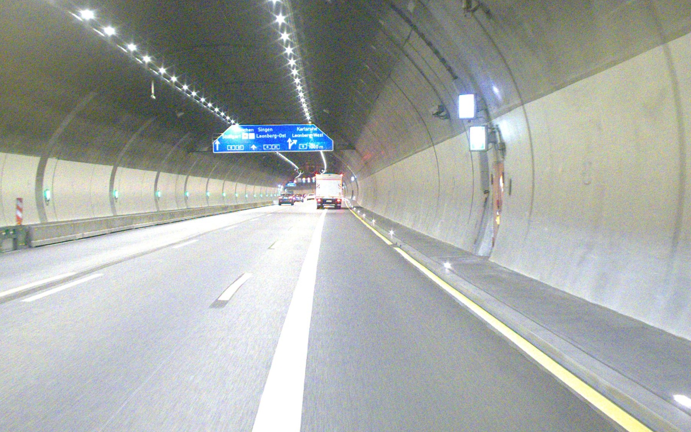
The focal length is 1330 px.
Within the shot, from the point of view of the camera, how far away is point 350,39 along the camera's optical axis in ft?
148

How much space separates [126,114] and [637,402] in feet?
204

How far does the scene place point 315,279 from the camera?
23.5 meters

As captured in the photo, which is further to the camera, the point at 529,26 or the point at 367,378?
the point at 529,26

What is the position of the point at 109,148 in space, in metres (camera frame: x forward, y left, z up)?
(72.96, 12.96, 3.69)

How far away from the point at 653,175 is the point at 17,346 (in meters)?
7.59

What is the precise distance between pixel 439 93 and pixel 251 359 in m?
26.6

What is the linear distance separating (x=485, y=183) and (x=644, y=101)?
17893 mm

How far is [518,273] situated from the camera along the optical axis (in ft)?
77.6

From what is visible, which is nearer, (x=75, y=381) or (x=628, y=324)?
(x=75, y=381)

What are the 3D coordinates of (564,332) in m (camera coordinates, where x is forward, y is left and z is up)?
(14.07, -2.32, -1.22)

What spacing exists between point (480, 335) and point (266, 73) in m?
62.3

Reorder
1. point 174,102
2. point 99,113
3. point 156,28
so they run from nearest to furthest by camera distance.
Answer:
point 156,28 → point 99,113 → point 174,102

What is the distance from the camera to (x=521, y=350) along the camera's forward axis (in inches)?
516

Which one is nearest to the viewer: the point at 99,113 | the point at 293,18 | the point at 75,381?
the point at 75,381

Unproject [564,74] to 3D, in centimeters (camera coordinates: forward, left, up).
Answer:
(2011, -331, 212)

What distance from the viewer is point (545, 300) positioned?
710 inches

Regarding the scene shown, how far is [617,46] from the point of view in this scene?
1642cm

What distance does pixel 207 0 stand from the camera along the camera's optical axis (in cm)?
4662

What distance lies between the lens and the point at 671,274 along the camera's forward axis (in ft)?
46.6

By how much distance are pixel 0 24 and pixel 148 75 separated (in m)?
24.4

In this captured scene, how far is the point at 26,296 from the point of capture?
18.6m

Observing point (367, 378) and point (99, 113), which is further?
point (99, 113)
